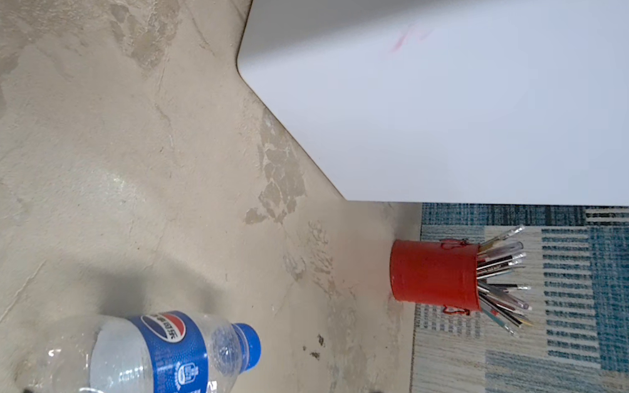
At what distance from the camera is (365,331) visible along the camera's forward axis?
61.4cm

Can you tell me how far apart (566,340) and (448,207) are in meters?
0.277

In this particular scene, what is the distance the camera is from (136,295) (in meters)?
0.257

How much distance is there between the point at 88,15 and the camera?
22.6cm

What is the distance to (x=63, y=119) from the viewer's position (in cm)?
21.1

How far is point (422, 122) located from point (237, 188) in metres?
0.162

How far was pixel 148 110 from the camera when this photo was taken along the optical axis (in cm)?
26.9

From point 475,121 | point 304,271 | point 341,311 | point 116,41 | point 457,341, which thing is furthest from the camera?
point 457,341

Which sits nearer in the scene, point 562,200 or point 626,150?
point 626,150

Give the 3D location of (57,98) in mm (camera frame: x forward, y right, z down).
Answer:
(207, -143, -51)

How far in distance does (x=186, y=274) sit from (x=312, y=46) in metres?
0.187

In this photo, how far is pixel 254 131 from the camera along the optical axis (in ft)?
1.265

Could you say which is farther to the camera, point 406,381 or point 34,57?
point 406,381

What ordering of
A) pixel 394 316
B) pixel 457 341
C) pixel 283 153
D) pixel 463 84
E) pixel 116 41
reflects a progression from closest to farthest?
pixel 116 41, pixel 463 84, pixel 283 153, pixel 394 316, pixel 457 341

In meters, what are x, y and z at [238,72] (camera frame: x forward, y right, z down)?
(0.366, -0.069, -0.104)

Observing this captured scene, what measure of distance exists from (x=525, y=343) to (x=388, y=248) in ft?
0.925

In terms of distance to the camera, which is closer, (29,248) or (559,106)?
(29,248)

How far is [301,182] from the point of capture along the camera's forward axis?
463mm

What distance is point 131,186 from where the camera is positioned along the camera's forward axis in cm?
25.4

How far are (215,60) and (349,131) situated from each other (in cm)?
14.4

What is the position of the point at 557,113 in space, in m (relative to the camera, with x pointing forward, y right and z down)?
(0.348, 0.162, -0.056)

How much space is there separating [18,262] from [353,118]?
293 millimetres

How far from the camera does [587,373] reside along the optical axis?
769 mm
